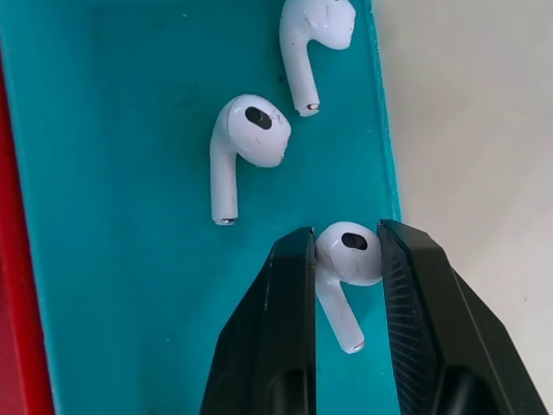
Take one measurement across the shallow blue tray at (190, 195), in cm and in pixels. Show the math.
Real size ~ 9.0 cm
Edges: (25, 209), (393, 178)
Size in pixels = sqrt((393 - 25)**2 + (209 - 178)**2) = 369 px
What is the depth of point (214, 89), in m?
0.118
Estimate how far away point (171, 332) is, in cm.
11.3
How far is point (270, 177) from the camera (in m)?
0.118
